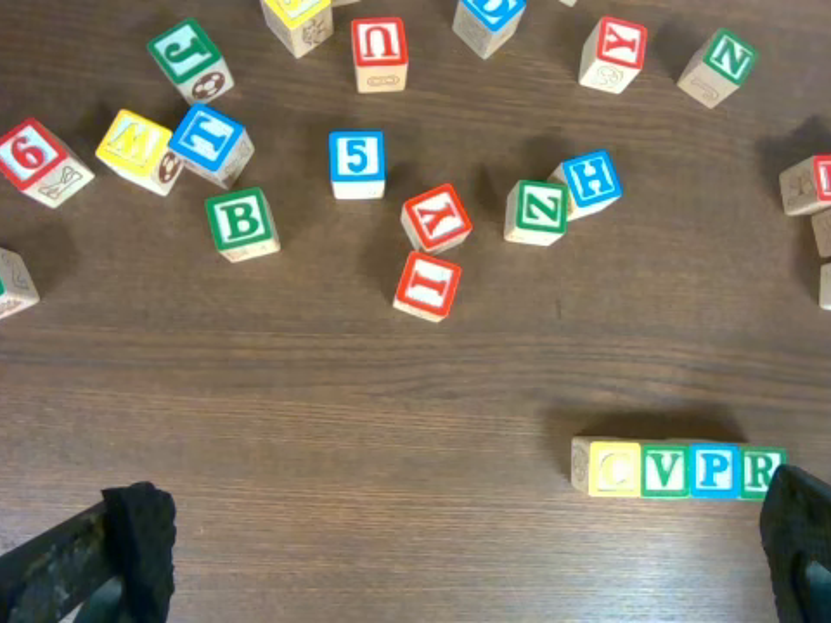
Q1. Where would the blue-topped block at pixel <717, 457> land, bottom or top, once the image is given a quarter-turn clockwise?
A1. bottom

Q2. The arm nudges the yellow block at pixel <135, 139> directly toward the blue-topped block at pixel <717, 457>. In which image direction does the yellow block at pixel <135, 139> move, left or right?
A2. right

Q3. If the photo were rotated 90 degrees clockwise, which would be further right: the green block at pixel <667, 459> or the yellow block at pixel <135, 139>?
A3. the yellow block

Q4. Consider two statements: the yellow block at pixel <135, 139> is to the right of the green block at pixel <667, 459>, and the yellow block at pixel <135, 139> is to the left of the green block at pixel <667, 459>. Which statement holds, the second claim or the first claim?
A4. the second claim

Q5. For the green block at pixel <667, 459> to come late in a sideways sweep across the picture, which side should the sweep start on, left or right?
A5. left

